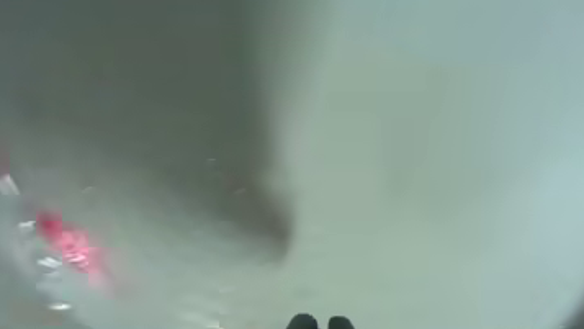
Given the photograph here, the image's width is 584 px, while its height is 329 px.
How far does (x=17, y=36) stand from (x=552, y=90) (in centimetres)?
11.1

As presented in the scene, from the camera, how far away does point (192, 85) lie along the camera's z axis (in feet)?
0.373

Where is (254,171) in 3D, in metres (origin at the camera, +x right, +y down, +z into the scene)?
(-0.008, 0.001, 0.121)

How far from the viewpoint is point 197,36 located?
10.8cm

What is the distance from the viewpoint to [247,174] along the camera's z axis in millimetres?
122

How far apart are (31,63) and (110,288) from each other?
0.063 m

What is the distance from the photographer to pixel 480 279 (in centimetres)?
11.9

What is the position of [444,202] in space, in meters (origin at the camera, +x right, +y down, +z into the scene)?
(0.033, 0.008, 0.113)

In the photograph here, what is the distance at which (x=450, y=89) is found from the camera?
10.0 cm

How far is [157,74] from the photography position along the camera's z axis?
0.114 metres

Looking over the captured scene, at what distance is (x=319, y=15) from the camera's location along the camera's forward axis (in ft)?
0.325

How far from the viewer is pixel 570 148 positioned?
100 mm

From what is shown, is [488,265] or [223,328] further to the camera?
[223,328]

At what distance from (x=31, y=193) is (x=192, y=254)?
4.4 centimetres

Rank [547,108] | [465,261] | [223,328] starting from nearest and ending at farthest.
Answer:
[547,108] → [465,261] → [223,328]

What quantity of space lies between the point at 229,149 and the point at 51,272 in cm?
6.8

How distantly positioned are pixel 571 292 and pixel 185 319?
3.80 inches

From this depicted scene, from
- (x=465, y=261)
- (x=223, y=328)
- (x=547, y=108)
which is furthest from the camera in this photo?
(x=223, y=328)

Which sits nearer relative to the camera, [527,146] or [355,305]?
[527,146]

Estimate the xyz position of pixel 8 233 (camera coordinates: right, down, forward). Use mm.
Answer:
(-75, 18, 146)

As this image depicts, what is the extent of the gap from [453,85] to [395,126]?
0.048ft

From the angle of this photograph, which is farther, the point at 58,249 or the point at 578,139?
the point at 58,249

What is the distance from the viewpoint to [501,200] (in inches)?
4.29
